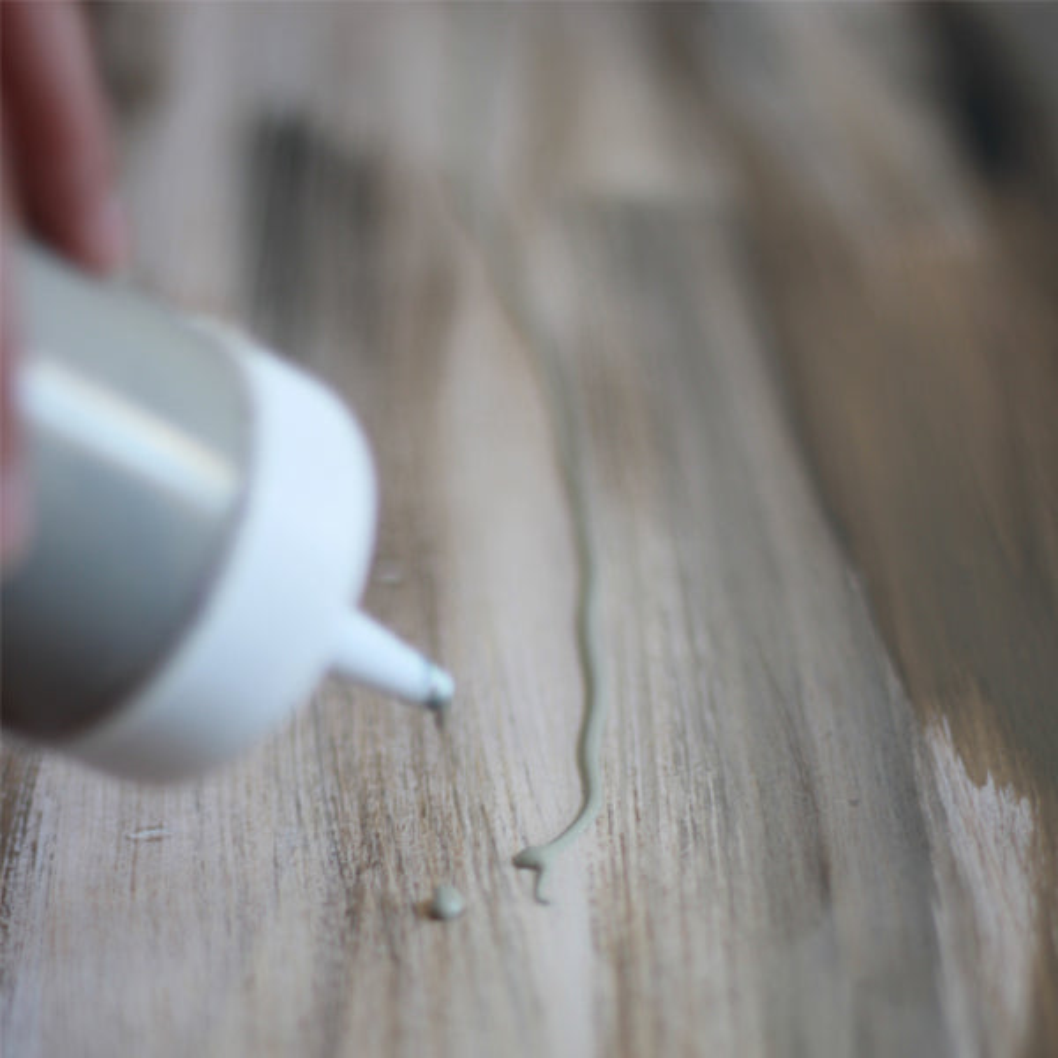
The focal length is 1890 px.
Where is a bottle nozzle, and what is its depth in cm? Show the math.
Pixel: (390, 663)
Opposite edges: (339, 633), (450, 700)
Apparent size = sqrt((450 - 339)^2 + (700 - 633)^2) = 130 px
True size: about 1.6 cm
Depth = focal length * true size / apparent size = 1890 * 1.6 / 130 = 23.3 cm
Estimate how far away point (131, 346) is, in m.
0.203
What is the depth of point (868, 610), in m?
0.278
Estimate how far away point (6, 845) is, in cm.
24.8
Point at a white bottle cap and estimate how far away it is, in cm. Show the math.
Pixel: (272, 593)
Opposite edges: (201, 769), (342, 406)
Apparent size = sqrt((342 - 201)^2 + (769 - 406)^2) = 389 px
True size: about 4.2 cm
Depth = focal length * true size / apparent size = 1890 * 4.2 / 389 = 20.4 cm
